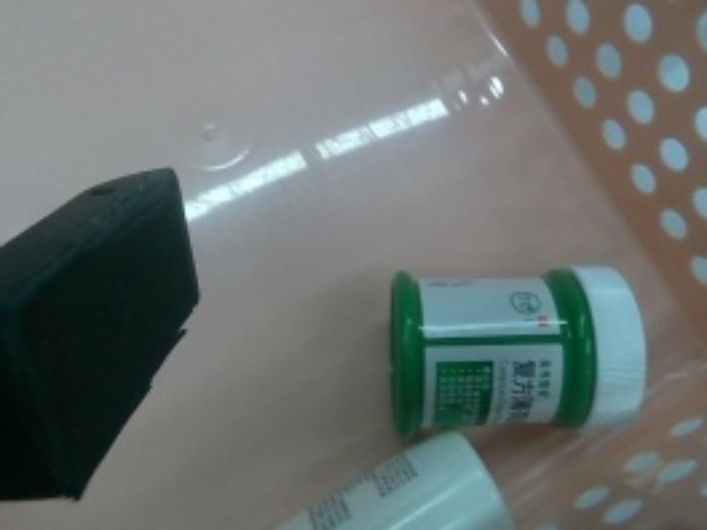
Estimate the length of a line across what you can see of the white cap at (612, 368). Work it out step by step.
Actual span ≈ 3.6 cm
Endpoints: (606, 269), (617, 426)
Span in the image = √((617 − 606)² + (426 − 269)²) = 157 px
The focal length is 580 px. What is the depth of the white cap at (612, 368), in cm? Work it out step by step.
Depth = focal length × actual span ÷ span in the image = 580 × 3.6 ÷ 157 = 13.3 cm
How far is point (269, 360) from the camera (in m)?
0.154
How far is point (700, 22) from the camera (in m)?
0.123
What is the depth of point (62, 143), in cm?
16.2
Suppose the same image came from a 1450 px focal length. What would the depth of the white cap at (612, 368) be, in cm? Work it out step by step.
Depth = focal length × actual span ÷ span in the image = 1450 × 3.6 ÷ 157 = 33.2 cm
